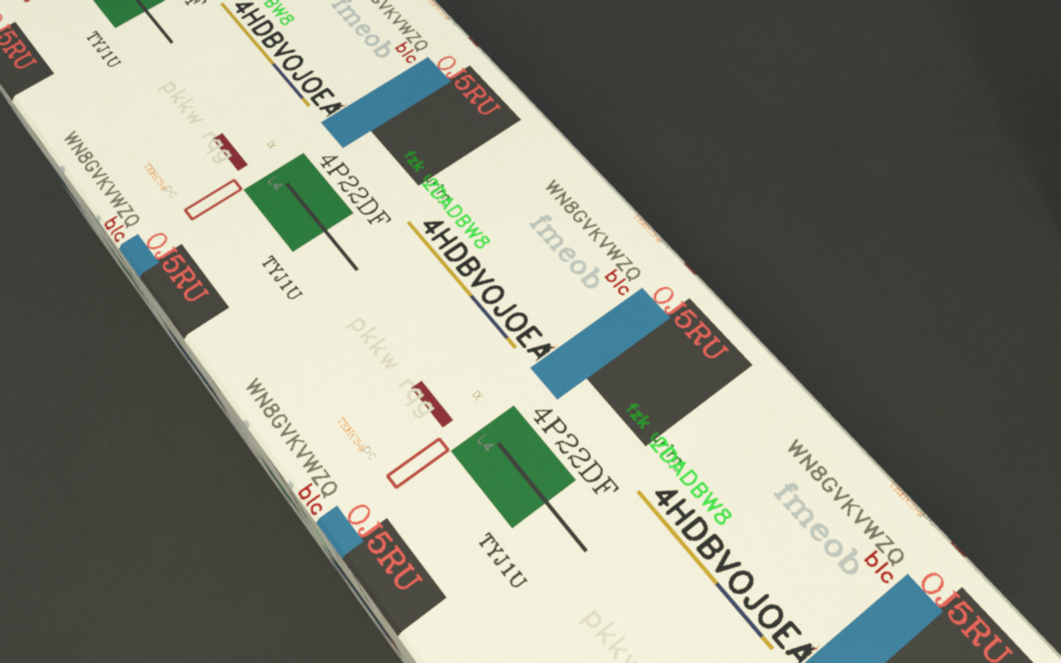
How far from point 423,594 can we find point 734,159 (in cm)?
15.6

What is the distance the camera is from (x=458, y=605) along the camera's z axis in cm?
16.6

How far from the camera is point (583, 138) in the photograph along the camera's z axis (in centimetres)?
28.8

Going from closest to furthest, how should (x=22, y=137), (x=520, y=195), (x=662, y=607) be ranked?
1. (x=662, y=607)
2. (x=520, y=195)
3. (x=22, y=137)

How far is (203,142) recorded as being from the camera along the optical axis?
200 millimetres

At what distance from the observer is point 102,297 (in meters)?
0.271

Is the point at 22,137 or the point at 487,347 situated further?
the point at 22,137

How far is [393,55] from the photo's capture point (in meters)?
0.207

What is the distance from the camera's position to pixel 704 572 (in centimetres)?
16.7

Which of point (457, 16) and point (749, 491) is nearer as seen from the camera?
point (749, 491)

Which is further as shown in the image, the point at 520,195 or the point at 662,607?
the point at 520,195

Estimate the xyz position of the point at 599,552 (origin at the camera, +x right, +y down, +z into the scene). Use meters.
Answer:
(0.010, 0.031, 0.169)

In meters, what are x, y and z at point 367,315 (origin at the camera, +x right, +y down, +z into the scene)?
(-0.025, -0.003, 0.185)

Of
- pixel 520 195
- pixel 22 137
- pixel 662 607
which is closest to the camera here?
pixel 662 607

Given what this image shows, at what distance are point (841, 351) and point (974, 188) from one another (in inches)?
2.20

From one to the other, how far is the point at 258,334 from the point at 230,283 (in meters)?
0.011

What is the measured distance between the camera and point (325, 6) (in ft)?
0.696

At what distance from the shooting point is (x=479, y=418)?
0.583 feet

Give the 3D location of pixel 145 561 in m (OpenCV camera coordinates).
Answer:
(-0.079, 0.047, 0.244)

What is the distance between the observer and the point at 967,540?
24.5cm

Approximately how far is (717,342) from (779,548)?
33 millimetres

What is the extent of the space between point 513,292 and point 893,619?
74mm

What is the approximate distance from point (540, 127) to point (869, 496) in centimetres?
8.0
